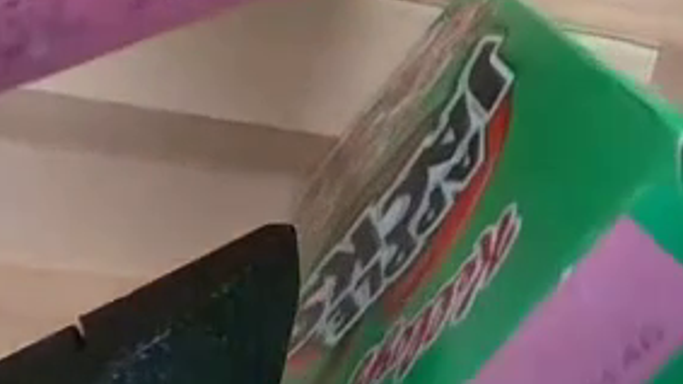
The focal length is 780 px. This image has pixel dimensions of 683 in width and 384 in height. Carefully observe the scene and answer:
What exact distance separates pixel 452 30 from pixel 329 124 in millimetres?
48

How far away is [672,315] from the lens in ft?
0.224

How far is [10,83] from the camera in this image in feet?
0.205

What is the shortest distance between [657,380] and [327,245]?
7.8cm

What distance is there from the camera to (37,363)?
0.074 metres

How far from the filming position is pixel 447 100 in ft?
0.421

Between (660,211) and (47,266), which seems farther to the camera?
(47,266)

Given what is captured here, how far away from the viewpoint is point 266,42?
7.29 inches

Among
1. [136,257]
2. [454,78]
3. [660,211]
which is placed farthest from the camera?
[136,257]

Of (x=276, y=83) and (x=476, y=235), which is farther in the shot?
(x=276, y=83)

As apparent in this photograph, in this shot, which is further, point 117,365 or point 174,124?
point 174,124

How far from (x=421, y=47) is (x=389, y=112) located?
2.2 centimetres

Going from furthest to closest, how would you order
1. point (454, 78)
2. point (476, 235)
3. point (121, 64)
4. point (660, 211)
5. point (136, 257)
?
1. point (136, 257)
2. point (121, 64)
3. point (454, 78)
4. point (476, 235)
5. point (660, 211)

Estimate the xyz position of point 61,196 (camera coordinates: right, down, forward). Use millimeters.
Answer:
(-65, 0, 203)

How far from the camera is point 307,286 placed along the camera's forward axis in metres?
0.134

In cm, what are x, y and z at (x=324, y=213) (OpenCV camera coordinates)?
(-0.3, 0.4, 16.0)

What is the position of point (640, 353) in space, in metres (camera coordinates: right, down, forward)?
(0.028, 0.015, 0.070)

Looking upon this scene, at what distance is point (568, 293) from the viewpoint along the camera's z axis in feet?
0.230

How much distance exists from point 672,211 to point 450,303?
29mm

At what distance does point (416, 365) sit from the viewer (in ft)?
0.279

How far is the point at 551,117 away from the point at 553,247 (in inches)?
0.89

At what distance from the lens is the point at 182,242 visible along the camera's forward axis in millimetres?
209

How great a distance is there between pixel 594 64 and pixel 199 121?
122 mm
